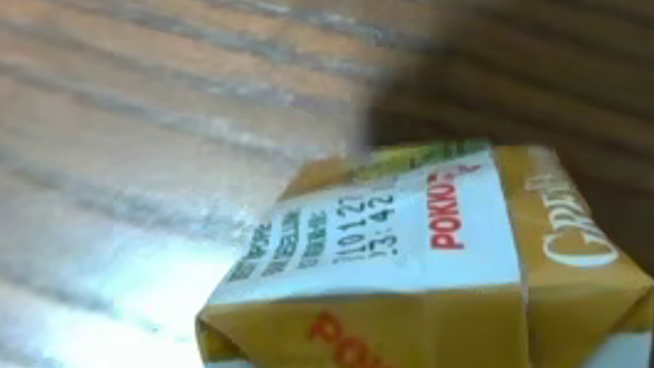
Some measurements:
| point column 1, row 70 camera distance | 14.1 cm |
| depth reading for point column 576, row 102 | 12.6 cm |
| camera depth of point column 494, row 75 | 12.8 cm |
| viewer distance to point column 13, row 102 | 14.2 cm |
